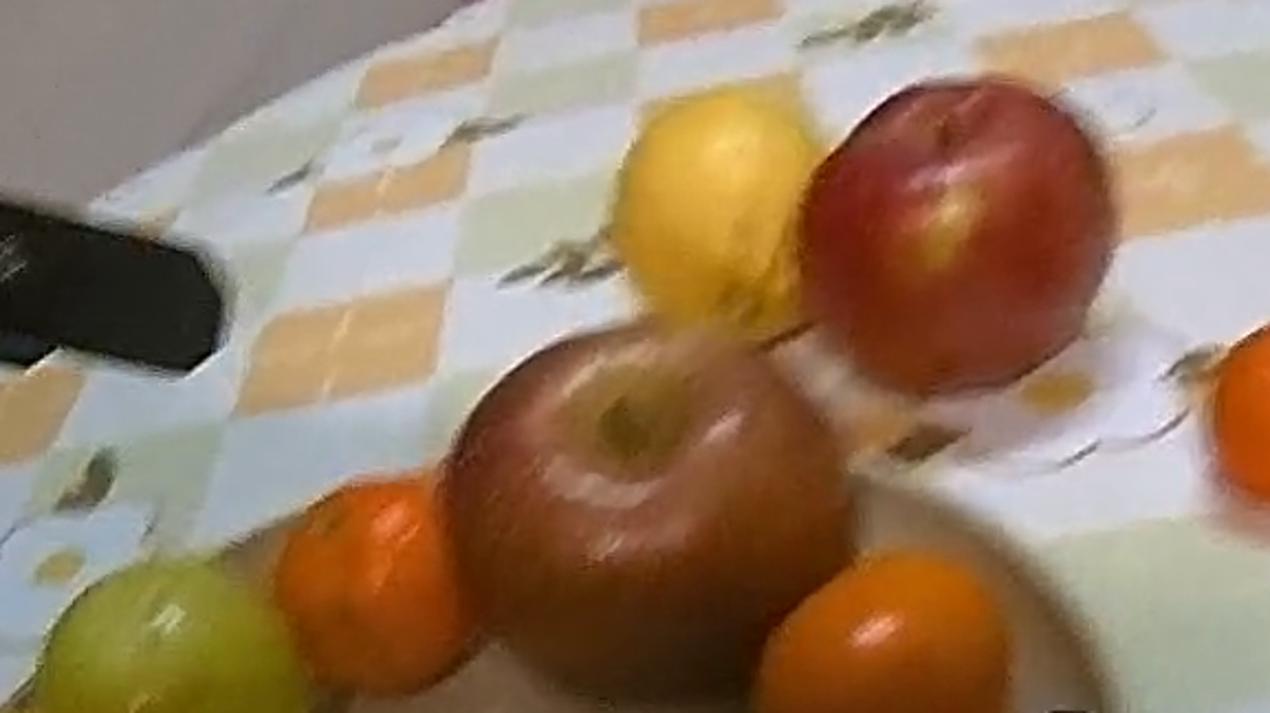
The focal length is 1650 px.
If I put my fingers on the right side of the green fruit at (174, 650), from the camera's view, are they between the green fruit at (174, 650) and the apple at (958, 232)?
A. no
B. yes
B.
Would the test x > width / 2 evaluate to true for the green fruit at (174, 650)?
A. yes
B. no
B.
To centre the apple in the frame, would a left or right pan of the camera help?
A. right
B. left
A.
